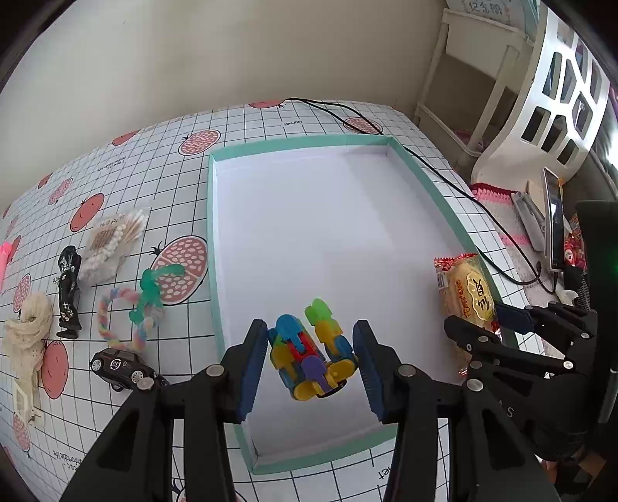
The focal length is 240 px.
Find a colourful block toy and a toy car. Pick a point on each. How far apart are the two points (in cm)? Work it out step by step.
Colourful block toy: pixel (305, 372), depth: about 9.1 cm
Toy car: pixel (121, 368), depth: about 11.7 cm
Difference across the image: about 13.3 cm
Depth difference = 11.7 - 9.1 = 2.6 cm
Straight-line distance = sqrt(difference across the image^2 + depth difference^2) = sqrt(13.3^2 + 2.6^2) = 13.6 cm
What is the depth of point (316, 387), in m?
0.090
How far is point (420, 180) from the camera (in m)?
0.242
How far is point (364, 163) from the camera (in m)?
0.275
